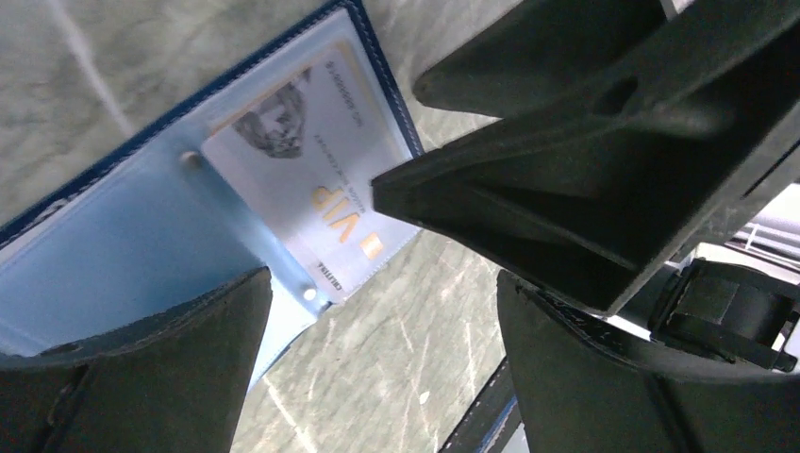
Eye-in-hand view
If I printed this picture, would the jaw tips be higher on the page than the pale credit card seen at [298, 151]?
no
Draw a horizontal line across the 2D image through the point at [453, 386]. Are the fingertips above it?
yes
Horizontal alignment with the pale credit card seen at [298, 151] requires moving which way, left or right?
left
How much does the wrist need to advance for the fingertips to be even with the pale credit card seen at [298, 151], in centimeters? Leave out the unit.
3.2
